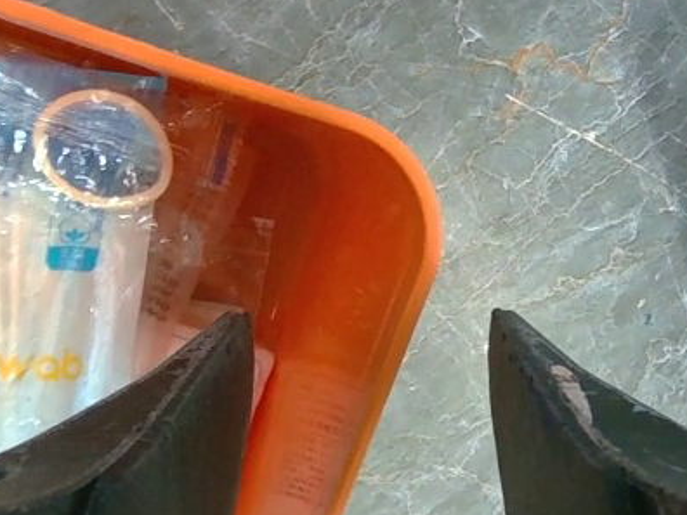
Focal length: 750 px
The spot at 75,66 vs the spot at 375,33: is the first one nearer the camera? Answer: Yes
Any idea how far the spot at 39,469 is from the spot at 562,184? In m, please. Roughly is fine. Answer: 0.23 m
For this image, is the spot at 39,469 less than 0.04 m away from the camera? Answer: No
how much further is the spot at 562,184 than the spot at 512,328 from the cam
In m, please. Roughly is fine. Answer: 0.14 m
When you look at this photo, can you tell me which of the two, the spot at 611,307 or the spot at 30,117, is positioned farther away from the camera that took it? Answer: The spot at 611,307
